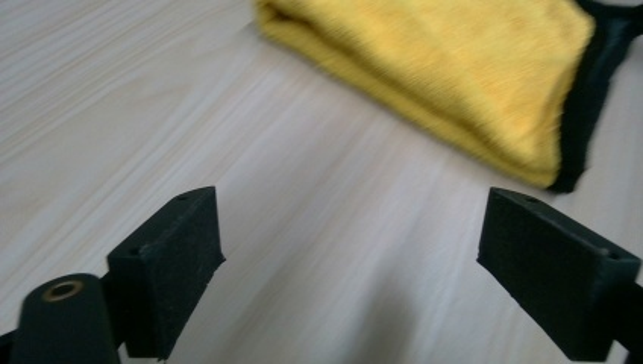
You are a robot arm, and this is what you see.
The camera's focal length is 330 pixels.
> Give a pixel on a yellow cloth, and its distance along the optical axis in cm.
455,69, 17.1 centimeters
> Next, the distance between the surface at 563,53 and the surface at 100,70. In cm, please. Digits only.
26.4
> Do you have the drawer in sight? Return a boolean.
false
